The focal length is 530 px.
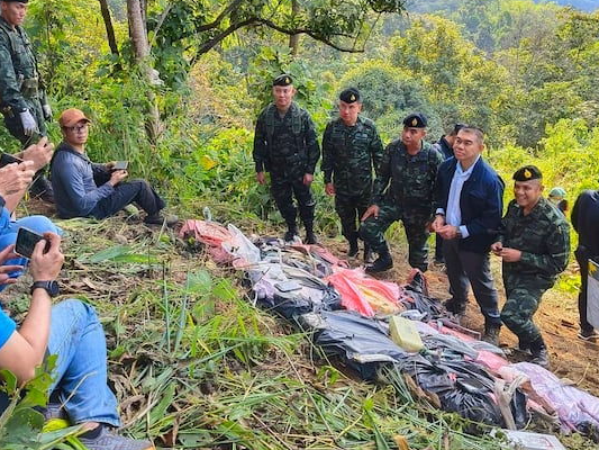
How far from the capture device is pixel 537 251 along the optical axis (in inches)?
153

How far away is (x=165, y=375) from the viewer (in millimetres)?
2302

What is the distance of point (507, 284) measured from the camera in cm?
412

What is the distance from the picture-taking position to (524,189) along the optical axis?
3775 millimetres

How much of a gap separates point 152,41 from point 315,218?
2824 mm

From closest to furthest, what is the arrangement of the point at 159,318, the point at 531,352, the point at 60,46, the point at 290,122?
the point at 159,318
the point at 531,352
the point at 290,122
the point at 60,46

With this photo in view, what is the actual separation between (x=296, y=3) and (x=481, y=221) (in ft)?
16.0

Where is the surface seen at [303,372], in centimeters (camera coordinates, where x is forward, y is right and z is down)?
(282, 2, 78)

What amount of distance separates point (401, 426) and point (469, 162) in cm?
238

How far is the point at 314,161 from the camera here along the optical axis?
5.43m

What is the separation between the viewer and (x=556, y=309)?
5.85 meters

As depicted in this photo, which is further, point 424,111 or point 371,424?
point 424,111

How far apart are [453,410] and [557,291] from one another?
14.1 ft

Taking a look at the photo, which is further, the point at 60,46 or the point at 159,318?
the point at 60,46

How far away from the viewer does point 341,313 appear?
3.58 m

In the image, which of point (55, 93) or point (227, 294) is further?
point (55, 93)

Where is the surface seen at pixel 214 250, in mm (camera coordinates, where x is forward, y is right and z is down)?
(4088, -657, 194)

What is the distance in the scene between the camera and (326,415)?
241cm

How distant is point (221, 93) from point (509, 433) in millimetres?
13124

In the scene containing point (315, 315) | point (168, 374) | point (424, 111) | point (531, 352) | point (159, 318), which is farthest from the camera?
point (424, 111)

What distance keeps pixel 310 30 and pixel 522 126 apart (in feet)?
54.3

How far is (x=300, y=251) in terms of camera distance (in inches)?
187

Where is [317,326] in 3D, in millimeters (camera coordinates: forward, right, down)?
(3176, 105, 602)
